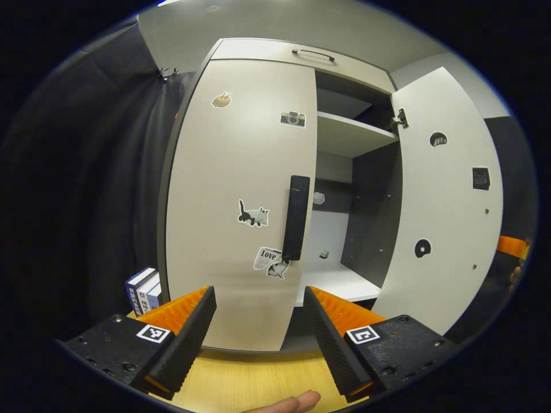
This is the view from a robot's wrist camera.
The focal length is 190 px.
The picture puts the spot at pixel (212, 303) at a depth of 12.7 cm.
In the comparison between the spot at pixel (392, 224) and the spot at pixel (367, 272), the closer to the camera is the spot at pixel (392, 224).
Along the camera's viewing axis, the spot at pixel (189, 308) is 9.8 cm out.
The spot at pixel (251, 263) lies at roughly 30.9 cm from the camera.
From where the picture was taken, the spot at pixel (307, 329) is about 49.2 cm away.
